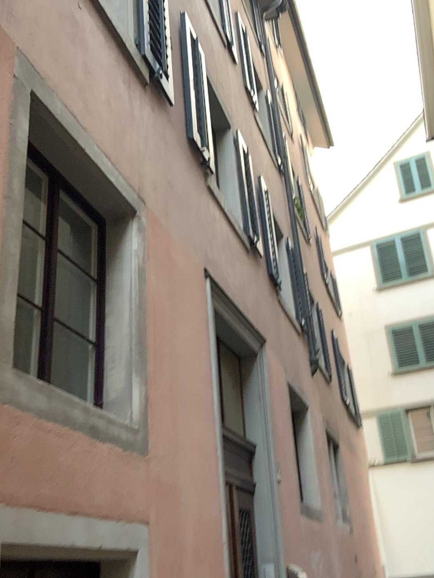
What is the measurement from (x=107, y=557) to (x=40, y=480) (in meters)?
0.61

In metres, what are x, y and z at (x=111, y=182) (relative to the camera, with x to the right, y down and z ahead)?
(-0.56, -0.57, 3.49)

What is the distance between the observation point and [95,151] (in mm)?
3278

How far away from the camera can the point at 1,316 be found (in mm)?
2276

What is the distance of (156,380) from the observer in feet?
11.8

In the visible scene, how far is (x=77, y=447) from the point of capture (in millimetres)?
2614

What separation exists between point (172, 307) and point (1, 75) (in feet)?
5.93

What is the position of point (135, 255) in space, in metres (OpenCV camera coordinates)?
(-0.46, -0.19, 3.70)

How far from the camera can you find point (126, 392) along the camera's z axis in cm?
331

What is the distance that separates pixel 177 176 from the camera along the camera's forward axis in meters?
4.71

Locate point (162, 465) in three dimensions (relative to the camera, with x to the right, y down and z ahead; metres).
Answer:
(-0.29, 0.93, 3.46)

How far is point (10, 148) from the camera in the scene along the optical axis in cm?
254

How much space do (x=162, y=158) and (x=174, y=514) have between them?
90.9 inches

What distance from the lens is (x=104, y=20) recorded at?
12.7 ft

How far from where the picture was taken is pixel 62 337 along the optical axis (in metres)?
3.61
